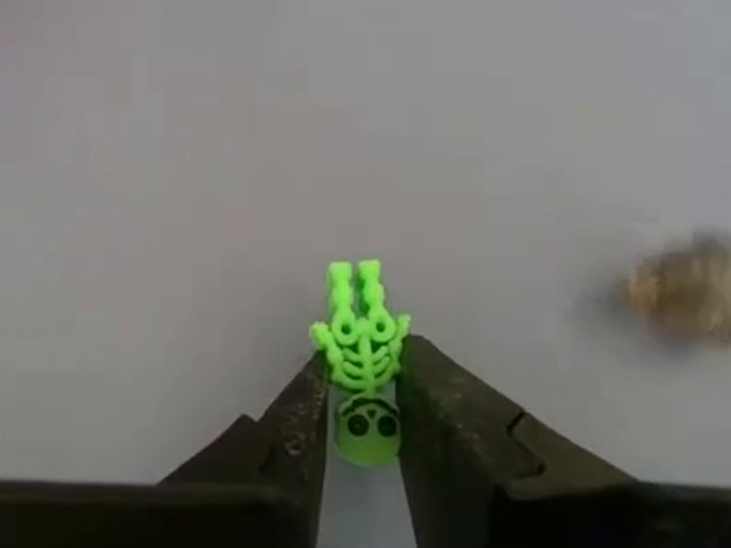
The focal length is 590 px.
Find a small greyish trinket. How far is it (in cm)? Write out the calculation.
Position in the image: (693, 289)
Edges: (672, 245), (722, 344)
Apparent span = √((722 − 672)² + (344 − 245)²) = 111 px
True span ≈ 2.2 cm
Depth = focal length × true span ÷ apparent span = 590 × 2.2 ÷ 111 = 11.7 cm
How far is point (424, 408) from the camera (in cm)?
7.6
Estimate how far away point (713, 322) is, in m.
0.113
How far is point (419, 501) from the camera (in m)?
0.076
